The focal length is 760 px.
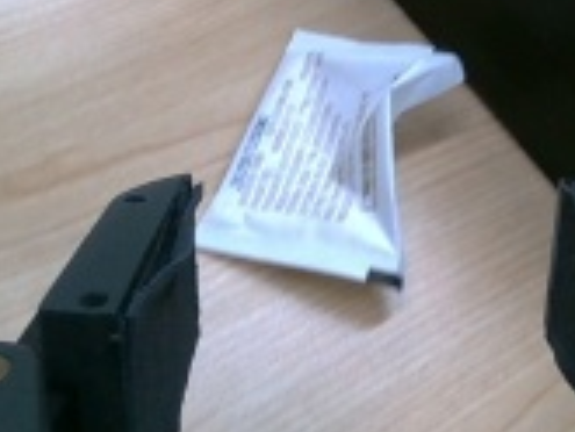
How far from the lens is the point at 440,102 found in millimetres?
193

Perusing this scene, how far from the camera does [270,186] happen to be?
169 mm

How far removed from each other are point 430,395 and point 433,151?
0.06 m

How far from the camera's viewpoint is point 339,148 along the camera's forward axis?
6.76 inches

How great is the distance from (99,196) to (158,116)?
0.083 feet

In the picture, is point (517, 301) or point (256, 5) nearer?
point (517, 301)

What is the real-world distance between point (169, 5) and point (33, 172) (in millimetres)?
60

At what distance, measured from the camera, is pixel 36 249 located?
158 mm

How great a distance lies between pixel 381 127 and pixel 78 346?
10.4 cm

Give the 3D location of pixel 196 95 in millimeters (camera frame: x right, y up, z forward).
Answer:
(-22, 29, 183)

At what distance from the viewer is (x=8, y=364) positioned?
69mm

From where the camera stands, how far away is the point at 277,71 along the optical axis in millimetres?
188

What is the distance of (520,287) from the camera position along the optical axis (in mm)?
170

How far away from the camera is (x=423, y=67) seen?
17.0cm

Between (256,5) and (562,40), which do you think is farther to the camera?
(256,5)

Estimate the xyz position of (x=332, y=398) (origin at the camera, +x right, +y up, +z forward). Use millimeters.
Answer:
(9, -36, 151)

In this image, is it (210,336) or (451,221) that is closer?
(210,336)
